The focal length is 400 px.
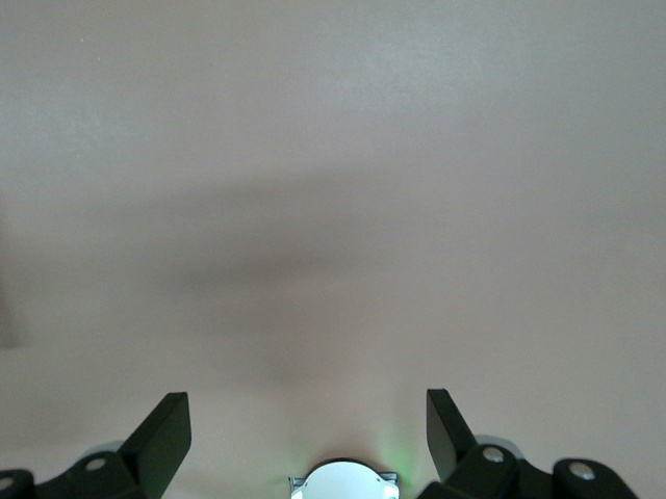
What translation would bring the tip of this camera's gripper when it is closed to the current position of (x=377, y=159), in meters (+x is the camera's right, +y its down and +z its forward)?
(0.065, -0.180, 0.365)

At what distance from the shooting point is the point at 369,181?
0.538 metres

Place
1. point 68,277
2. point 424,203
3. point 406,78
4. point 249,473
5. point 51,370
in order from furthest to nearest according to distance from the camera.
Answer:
1. point 249,473
2. point 51,370
3. point 68,277
4. point 424,203
5. point 406,78

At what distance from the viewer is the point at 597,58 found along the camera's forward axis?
1.575 ft

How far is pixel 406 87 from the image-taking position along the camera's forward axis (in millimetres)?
499

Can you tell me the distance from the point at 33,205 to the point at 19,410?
37.3cm

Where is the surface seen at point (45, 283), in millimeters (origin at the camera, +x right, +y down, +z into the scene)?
(-438, 49, 602)

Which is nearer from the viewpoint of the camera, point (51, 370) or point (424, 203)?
point (424, 203)

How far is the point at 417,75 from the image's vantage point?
1.620 feet

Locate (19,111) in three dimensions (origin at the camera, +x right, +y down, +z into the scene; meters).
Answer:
(-0.415, -0.183, 0.524)

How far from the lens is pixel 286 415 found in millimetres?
665

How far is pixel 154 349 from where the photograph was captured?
633 millimetres

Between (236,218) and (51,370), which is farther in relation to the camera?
(51,370)

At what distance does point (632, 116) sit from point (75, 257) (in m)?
0.780

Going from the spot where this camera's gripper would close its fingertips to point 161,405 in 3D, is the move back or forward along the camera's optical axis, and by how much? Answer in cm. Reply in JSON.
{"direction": "back", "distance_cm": 2.8}

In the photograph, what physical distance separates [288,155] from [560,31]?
359mm

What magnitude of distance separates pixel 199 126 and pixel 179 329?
30.6 cm

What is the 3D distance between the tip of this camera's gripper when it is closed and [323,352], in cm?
47.1

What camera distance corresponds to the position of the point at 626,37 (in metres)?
0.472

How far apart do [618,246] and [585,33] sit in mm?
282

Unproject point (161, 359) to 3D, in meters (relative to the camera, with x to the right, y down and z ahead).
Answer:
(-0.277, 0.172, 0.639)

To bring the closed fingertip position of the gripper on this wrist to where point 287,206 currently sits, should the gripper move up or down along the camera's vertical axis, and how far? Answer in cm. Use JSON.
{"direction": "up", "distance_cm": 12.1}

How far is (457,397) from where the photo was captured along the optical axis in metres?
0.642

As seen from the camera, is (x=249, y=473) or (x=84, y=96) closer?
(x=84, y=96)

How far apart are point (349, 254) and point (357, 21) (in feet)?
0.966

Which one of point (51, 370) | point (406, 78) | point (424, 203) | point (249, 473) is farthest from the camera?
point (249, 473)

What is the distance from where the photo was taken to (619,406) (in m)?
0.637
